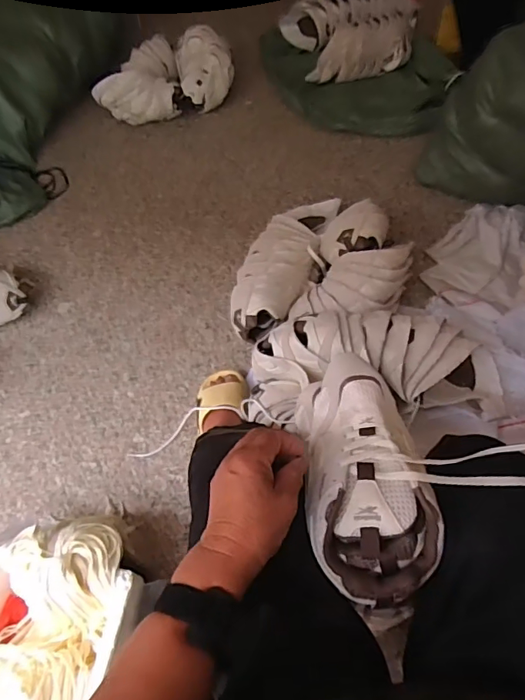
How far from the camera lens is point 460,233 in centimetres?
117.9

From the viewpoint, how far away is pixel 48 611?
66.7 centimetres

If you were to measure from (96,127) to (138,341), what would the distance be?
846mm

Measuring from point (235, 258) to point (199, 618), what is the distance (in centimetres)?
94.3

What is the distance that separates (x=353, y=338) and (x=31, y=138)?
3.865 feet

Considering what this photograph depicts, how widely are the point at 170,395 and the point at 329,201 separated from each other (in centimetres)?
63.4

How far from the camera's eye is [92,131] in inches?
59.58

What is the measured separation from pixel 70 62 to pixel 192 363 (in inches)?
44.02

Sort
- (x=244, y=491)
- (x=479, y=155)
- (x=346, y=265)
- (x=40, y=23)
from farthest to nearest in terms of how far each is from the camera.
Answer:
(x=40, y=23)
(x=479, y=155)
(x=346, y=265)
(x=244, y=491)

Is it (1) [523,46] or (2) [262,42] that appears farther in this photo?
(2) [262,42]

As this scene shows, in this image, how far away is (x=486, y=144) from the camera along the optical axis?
3.449ft

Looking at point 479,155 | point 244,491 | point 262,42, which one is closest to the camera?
point 244,491

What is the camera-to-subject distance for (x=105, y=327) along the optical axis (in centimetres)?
111.3

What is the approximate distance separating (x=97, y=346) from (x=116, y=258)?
27.4cm

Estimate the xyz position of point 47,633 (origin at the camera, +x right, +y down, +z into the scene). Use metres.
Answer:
(-0.311, 0.410, 0.694)

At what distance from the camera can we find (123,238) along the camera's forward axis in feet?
4.162

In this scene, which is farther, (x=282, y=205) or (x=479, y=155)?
(x=282, y=205)

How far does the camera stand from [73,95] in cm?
153.5

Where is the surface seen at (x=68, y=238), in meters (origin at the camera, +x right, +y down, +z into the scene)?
(-0.517, -0.299, 1.282)

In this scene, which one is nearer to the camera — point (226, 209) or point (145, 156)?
point (226, 209)

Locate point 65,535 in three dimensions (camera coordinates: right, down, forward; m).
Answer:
(-0.276, 0.261, 0.673)

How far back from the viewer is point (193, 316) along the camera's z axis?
1122 mm

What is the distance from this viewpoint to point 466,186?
48.23 inches
